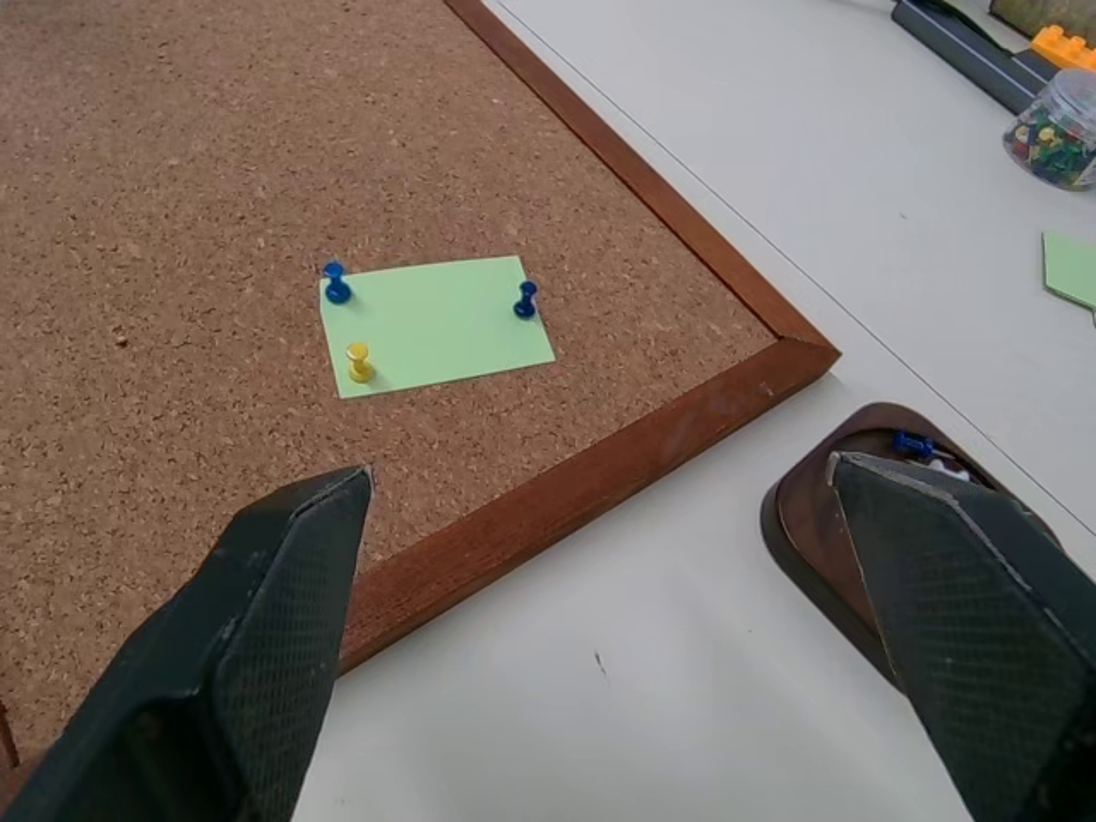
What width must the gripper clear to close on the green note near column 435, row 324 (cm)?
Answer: 6.5 centimeters
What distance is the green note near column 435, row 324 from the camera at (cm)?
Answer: 23.5 centimeters
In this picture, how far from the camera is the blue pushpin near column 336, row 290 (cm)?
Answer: 23.0 centimeters
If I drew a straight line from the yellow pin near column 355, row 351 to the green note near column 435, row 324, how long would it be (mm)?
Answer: 36 millimeters
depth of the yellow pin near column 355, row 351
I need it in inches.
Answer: 8.2 inches
